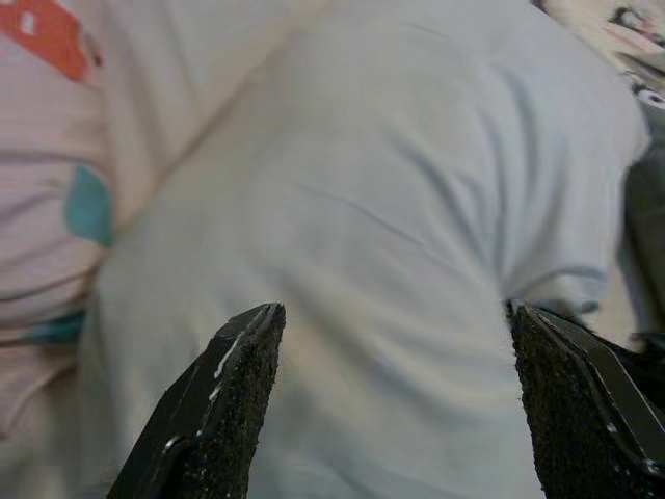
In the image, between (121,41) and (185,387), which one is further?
(121,41)

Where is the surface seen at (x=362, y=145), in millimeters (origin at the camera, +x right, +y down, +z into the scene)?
(15, -64, 253)

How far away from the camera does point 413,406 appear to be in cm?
18.1

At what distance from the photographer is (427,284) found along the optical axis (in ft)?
0.632

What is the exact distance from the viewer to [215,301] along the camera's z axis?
205 mm

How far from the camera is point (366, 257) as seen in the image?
20.0 centimetres

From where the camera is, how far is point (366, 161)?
0.802ft

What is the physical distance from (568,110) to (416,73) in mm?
100

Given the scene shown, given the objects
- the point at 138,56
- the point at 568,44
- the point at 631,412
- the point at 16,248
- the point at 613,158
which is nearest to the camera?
the point at 631,412

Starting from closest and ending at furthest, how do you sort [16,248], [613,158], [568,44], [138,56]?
[16,248], [613,158], [568,44], [138,56]

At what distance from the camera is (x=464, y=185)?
0.741ft

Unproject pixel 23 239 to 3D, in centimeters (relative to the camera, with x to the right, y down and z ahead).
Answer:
(-16.6, -0.7, 22.3)

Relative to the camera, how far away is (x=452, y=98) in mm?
255

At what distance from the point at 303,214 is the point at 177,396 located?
0.502ft

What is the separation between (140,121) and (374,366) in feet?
1.060

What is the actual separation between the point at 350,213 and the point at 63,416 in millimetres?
201

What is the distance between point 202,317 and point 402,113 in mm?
165

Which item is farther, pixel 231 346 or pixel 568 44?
pixel 568 44

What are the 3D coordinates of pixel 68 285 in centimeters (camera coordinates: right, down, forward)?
(-15.2, 1.9, 23.9)

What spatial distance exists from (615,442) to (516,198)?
17.8cm

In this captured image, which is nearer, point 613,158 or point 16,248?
point 16,248

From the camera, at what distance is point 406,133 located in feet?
0.820

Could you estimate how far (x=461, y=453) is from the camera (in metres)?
0.177
